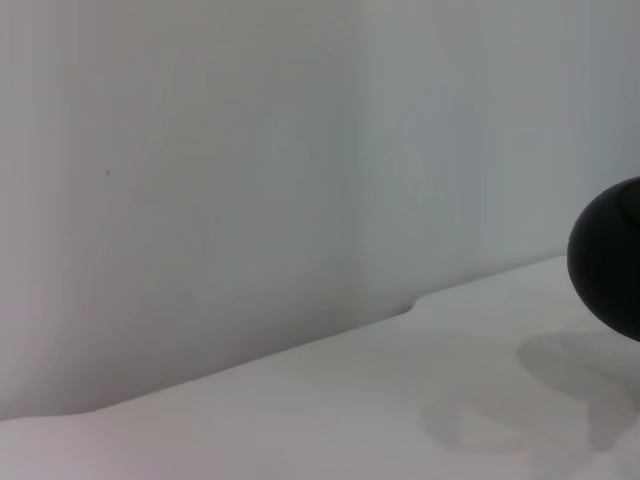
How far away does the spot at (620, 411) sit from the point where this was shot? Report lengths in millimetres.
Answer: approximately 411 mm
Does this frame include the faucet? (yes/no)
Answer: no
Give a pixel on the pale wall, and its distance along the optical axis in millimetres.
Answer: (201, 150), 466 mm
